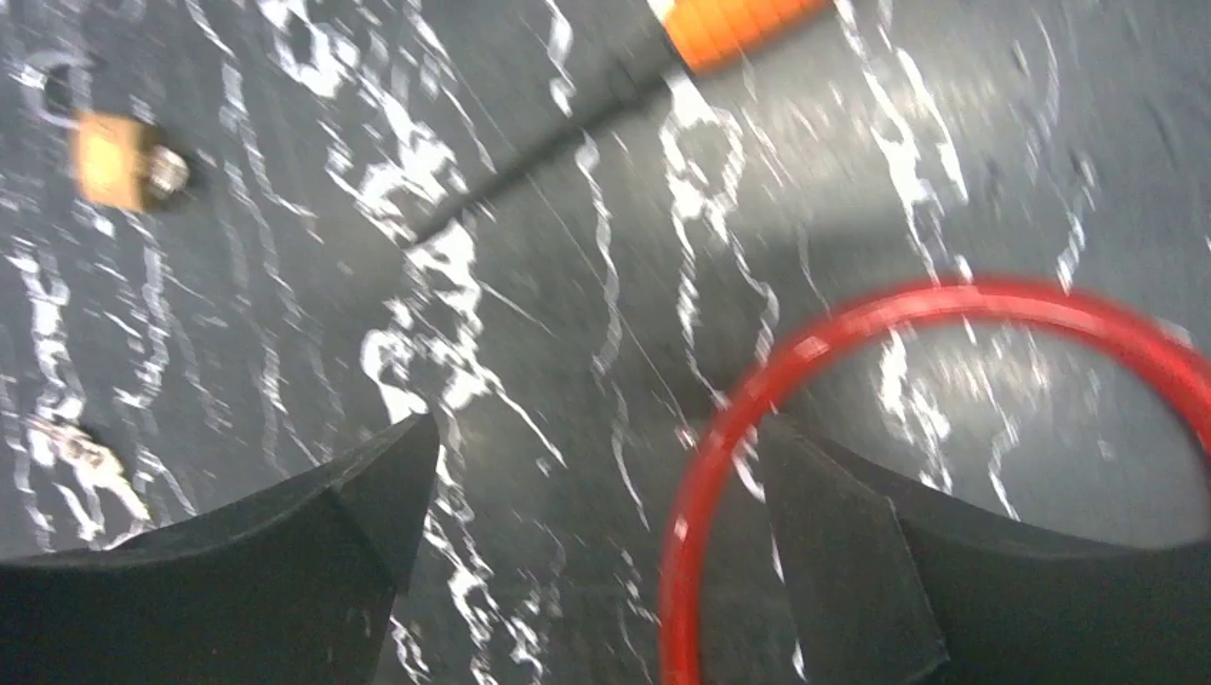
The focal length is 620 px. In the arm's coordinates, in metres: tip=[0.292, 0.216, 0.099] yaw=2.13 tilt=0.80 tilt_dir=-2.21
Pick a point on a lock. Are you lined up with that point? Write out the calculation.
Lock: pixel (132, 171)
Spot straight below the gripper: (662, 365)
Gap right in the picture ≈ -0.232 m
Gap up in the picture ≈ 0.078 m
Picture right, in the arm's axes = (cos(yaw), sin(yaw)) = (cos(2.13), sin(2.13)) = (-0.531, 0.848)
Picture up, in the arm's axes = (-sin(yaw), cos(yaw)) = (-0.848, -0.531)
Move = gap right · picture right + gap up · picture up = -0.232 · (-0.531, 0.848) + 0.078 · (-0.848, -0.531) = (0.057, -0.238) m
New position = tip + move = (0.292, 0.216) + (0.057, -0.238) = (0.349, -0.022) m
Length of the move = √(0.057² + (-0.238)²) = 0.245 m
Lined up (within 0.02 m)? 0.245 ≥ 0.02, so no
